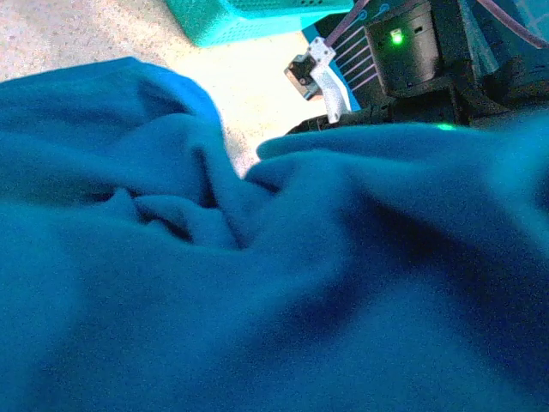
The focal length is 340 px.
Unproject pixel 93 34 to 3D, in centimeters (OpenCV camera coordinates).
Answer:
(-20.2, -19.0, 36.8)

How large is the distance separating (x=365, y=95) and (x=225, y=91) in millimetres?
371

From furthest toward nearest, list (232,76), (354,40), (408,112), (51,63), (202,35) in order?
(354,40) > (232,76) > (202,35) > (51,63) > (408,112)

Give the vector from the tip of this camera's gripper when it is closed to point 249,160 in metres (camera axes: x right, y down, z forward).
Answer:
(-0.036, -0.097, 0.367)

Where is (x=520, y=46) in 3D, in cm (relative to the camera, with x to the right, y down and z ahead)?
(39.8, -25.7, 53.5)

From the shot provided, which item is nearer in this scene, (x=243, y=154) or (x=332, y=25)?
(x=243, y=154)

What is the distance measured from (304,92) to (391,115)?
85 mm

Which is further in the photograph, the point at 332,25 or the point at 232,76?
the point at 332,25

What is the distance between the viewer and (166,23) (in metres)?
0.442

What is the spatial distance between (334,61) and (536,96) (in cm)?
55.8

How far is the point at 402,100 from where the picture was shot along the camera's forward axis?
0.924 feet

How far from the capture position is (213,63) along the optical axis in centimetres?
47.3

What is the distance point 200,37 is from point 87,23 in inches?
5.23

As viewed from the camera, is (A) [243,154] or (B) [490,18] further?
(B) [490,18]

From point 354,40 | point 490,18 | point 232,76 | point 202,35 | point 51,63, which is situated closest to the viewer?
point 51,63

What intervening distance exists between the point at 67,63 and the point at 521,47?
65.1cm

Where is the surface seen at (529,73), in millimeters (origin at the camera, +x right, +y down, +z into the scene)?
(181, -94, 235)

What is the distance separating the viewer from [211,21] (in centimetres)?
40.1

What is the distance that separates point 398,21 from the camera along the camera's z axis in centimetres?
23.5

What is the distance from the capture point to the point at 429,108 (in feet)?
0.874

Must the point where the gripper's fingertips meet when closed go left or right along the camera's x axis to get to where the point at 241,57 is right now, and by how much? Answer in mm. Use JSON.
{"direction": "left", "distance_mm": 53}

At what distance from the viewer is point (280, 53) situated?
0.586 meters

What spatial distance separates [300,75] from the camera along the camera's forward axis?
12.41 inches

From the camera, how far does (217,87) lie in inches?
18.31

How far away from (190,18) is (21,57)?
199 mm

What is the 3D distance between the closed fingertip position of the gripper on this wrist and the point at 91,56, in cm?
38.4
